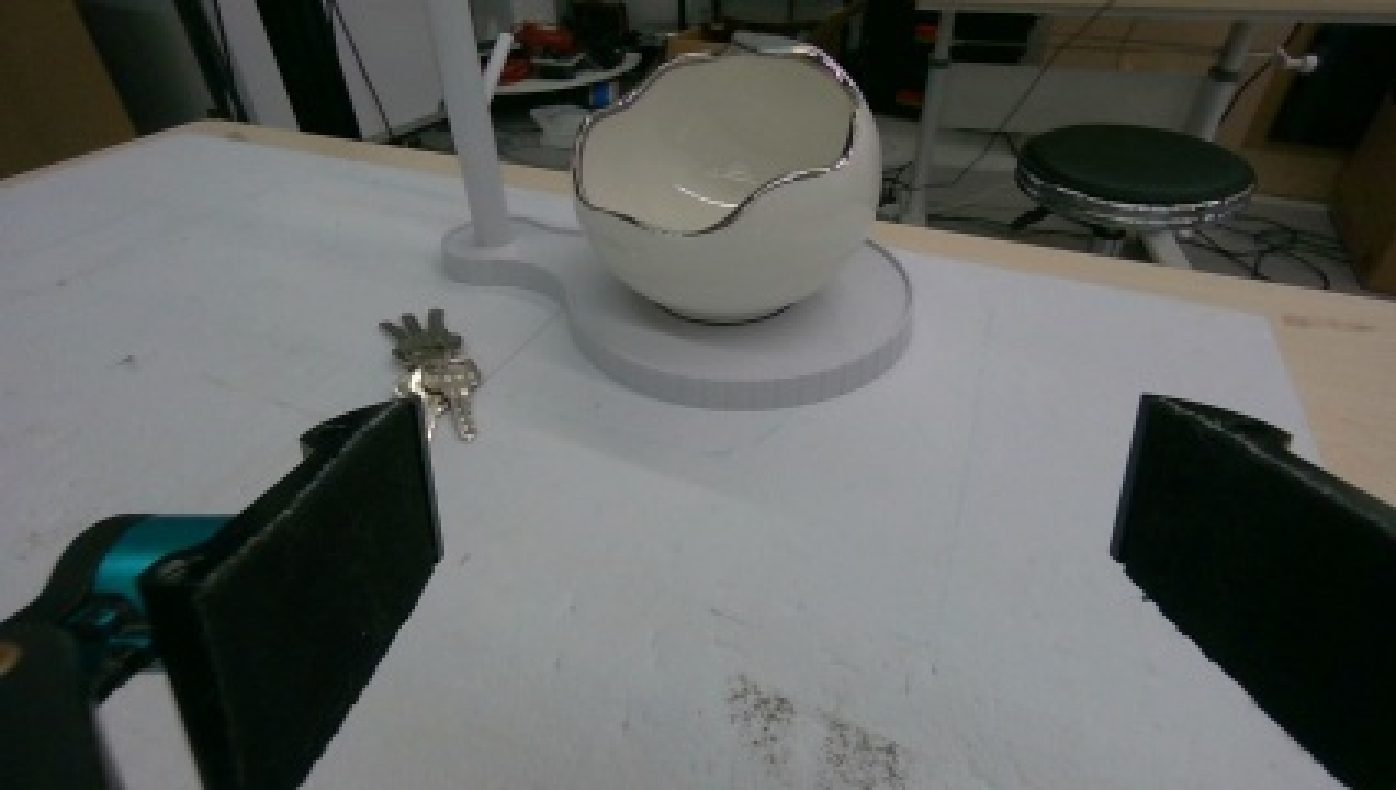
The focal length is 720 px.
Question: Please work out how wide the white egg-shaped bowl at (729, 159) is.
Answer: 12 centimeters

